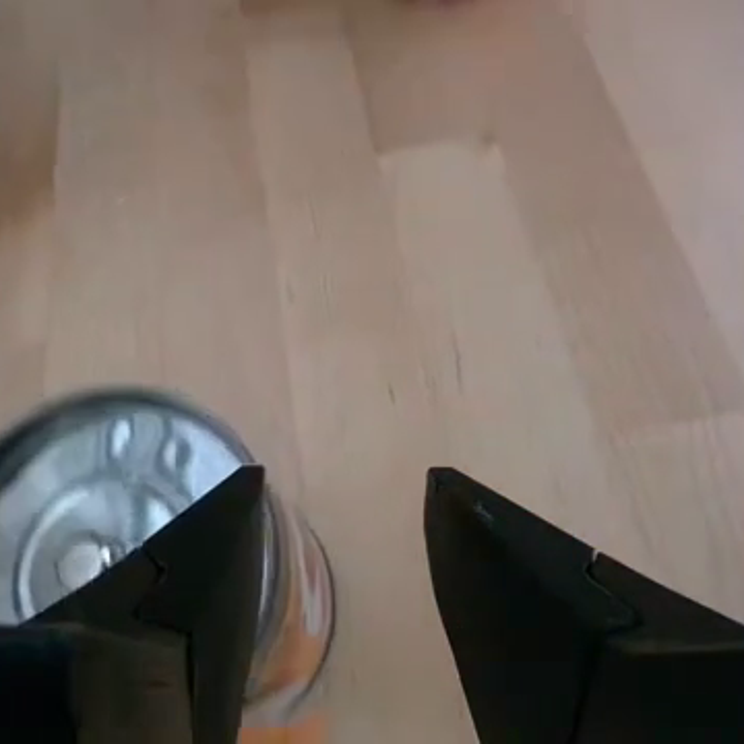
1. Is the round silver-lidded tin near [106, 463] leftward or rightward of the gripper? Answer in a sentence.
The side of the gripper that the round silver-lidded tin near [106, 463] is on is the left.
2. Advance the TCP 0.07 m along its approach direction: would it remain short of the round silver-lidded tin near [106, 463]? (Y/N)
N
